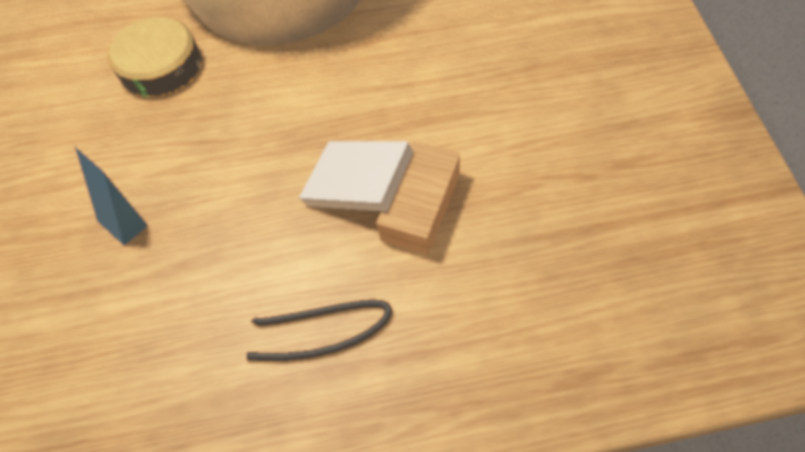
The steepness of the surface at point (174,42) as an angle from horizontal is 0 deg.
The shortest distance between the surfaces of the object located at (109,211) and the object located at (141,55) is 0.120 meters.
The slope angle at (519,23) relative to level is 0 deg.
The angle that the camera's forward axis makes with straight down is 29 deg.
